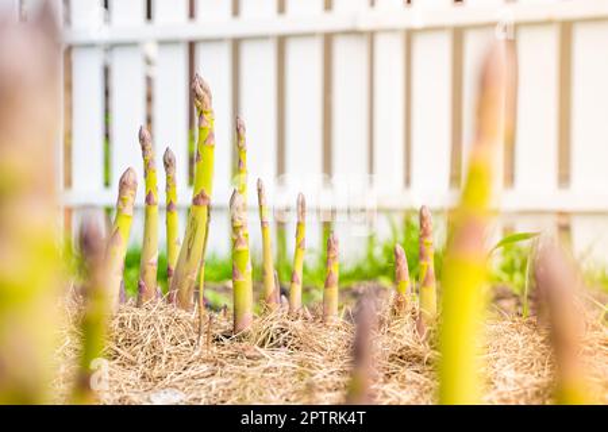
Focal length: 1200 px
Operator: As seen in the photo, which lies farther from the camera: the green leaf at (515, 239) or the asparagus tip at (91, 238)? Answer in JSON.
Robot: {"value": "green leaf"}
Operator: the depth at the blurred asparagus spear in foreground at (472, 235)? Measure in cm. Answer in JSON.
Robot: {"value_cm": 62.3}
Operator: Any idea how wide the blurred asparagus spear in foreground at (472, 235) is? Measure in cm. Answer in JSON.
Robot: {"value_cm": 1.7}
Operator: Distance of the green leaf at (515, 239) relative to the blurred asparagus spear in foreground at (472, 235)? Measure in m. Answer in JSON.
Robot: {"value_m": 0.565}
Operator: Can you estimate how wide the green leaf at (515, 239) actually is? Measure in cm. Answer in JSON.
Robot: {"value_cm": 0.8}
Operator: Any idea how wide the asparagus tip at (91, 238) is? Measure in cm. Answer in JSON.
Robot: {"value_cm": 1.3}
